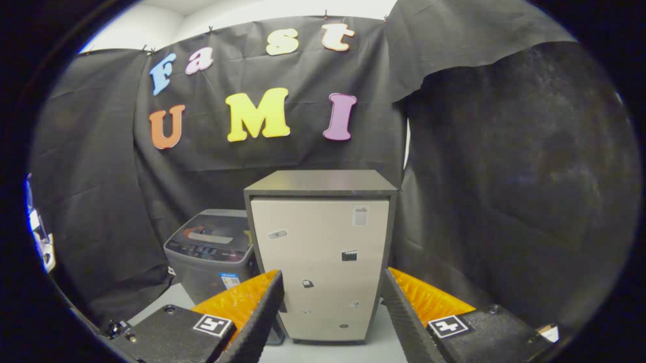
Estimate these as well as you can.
(1) I want to know how far the surface at (406, 171) is from the camera.
Solution: The picture puts the surface at (406, 171) at a depth of 108.0cm.
(2) Note to self: check how much farther the surface at (203, 174) is from the camera than the small grey top-loading washing machine near (214, 253).
Solution: The camera's distance to the surface at (203, 174) is greater than its distance to the small grey top-loading washing machine near (214, 253) by 53.4cm.
(3) What distance is there between the surface at (402, 82) and the surface at (324, 167)?
Solution: The vector from the surface at (402, 82) to the surface at (324, 167) has a length of 67.3cm.
(4) Now find how far the small grey top-loading washing machine near (214, 253) is from the beige cabinet near (322, 260).
Solution: Straight-line distance, the beige cabinet near (322, 260) to the small grey top-loading washing machine near (214, 253): 38.0cm.
(5) Where along the depth axis is the surface at (402, 82), counting from the camera?
Solution: Along the camera's viewing axis, the surface at (402, 82) is 85.0cm out.
(6) Compute the norm of the vector from the surface at (352, 150) to the surface at (228, 279).
Solution: Measured in 3D, the distance from the surface at (352, 150) to the surface at (228, 279) is 95.1cm.
